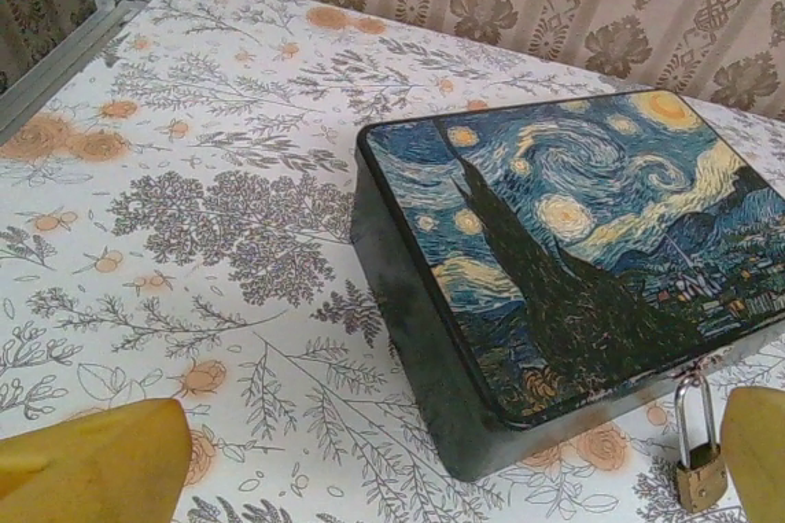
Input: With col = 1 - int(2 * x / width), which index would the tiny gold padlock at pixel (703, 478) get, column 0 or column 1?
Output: Column 0.
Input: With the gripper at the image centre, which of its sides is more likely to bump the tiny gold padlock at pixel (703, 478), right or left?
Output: Right.
